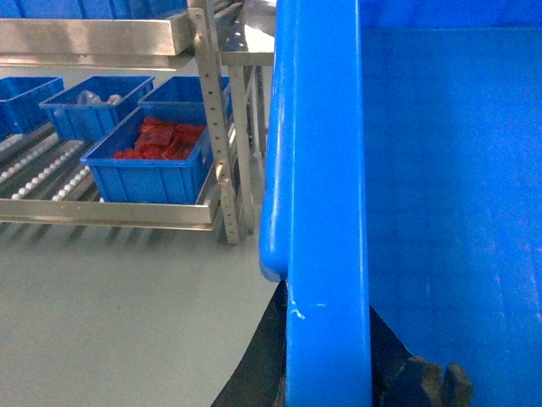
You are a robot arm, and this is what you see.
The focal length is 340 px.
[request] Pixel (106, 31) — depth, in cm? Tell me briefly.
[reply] From the lens, pixel (106, 31) is about 74.3 centimeters away.
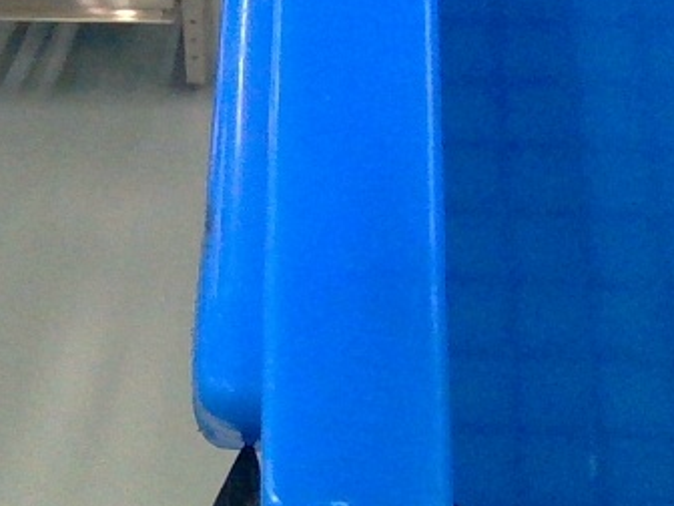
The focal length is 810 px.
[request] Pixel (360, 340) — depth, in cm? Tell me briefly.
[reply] From the lens, pixel (360, 340) is about 6.6 centimeters away.
